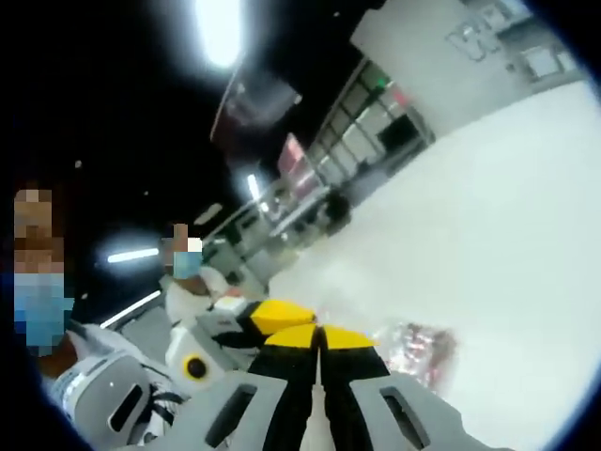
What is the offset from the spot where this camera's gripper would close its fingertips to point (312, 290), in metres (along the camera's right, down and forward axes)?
(-0.014, 0.063, 0.264)

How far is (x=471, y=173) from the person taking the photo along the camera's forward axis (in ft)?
1.01

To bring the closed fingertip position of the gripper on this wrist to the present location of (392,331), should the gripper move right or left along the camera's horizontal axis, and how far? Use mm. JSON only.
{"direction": "right", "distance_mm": 66}

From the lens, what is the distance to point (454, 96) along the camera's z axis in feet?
6.29

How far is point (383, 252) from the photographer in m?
0.33

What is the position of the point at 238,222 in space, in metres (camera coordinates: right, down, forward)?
(-1.808, -0.242, 4.609)

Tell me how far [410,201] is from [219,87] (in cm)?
264.3

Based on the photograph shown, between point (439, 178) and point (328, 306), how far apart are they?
41.8 centimetres

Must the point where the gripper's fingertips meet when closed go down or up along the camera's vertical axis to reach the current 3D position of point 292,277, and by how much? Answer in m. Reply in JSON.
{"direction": "down", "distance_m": 0.078}

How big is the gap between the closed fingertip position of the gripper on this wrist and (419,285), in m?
0.13

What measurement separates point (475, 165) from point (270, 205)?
472.4cm

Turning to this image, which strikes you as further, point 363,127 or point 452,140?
point 363,127

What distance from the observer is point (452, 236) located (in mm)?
220

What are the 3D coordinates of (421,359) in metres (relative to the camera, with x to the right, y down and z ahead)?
(0.084, 0.099, 0.115)

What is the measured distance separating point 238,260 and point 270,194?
1.78 metres

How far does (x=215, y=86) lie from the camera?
1.75 m

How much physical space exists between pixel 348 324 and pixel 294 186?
2.610 ft

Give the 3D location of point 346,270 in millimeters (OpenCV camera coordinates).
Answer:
(64, 72, 370)

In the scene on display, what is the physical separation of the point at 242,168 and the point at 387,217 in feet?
2.45

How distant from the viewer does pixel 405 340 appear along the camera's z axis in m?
0.14

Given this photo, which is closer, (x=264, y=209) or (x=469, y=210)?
(x=469, y=210)

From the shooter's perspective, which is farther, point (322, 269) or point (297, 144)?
point (297, 144)

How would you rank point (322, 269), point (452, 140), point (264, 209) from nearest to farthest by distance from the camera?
point (322, 269) < point (452, 140) < point (264, 209)

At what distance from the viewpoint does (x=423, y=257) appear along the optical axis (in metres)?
0.23

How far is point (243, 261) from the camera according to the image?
4103 millimetres

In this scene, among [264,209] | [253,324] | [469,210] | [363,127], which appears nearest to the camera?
[253,324]

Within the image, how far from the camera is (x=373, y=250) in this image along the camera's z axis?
366 mm
